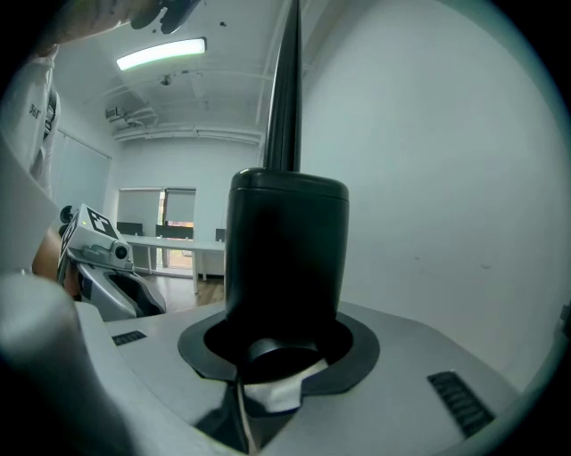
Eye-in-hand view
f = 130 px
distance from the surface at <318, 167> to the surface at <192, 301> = 2222 mm
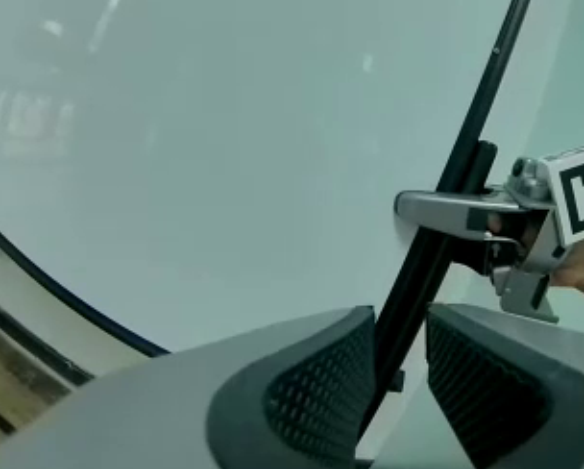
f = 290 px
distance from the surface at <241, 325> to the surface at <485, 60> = 342 mm
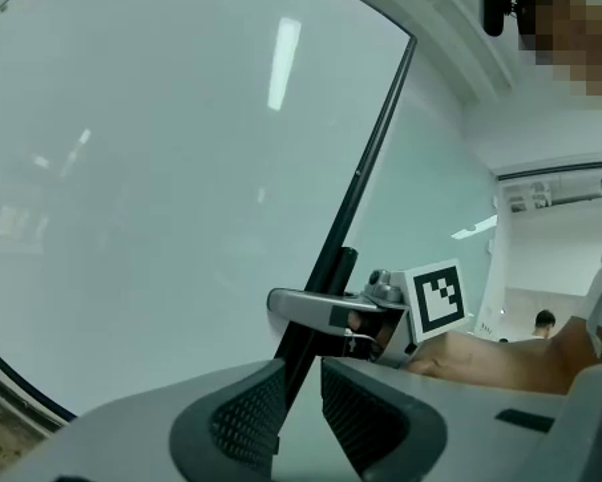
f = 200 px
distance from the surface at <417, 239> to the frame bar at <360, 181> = 805 mm
